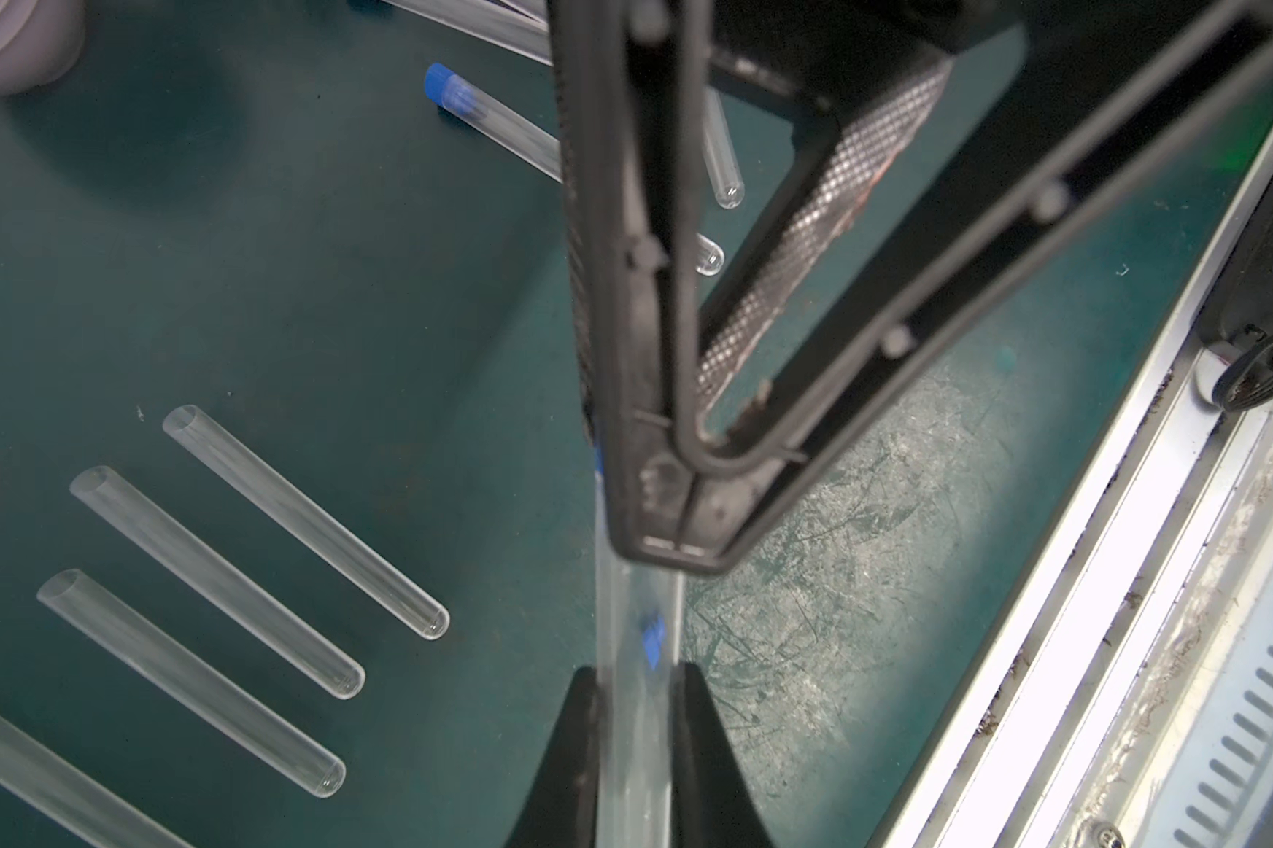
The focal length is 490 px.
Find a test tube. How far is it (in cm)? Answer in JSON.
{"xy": [99, 487], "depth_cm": 21.7}
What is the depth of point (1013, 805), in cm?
21.5
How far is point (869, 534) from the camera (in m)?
0.223
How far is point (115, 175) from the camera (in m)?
0.227
